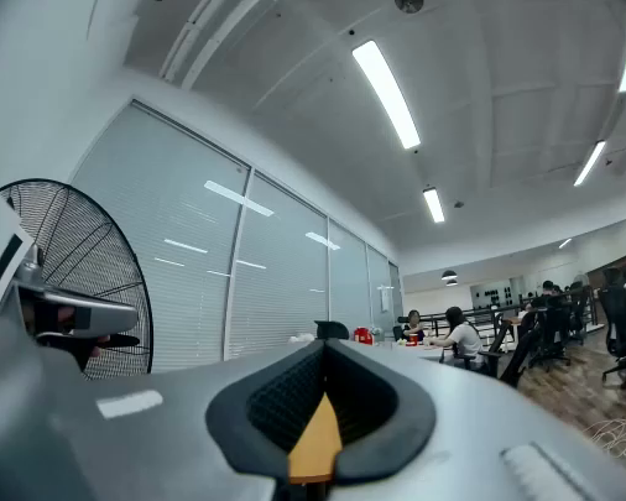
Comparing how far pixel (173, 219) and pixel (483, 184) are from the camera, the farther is pixel (483, 184).
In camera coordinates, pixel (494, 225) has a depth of 3.3 metres.
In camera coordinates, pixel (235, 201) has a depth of 1.4 metres.
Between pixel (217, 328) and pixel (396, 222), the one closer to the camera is pixel (217, 328).
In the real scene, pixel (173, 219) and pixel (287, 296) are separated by 1.0 metres, point to point.
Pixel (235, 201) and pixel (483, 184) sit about 5.0 metres from each other.
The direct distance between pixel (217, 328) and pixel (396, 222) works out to 4.7 metres.
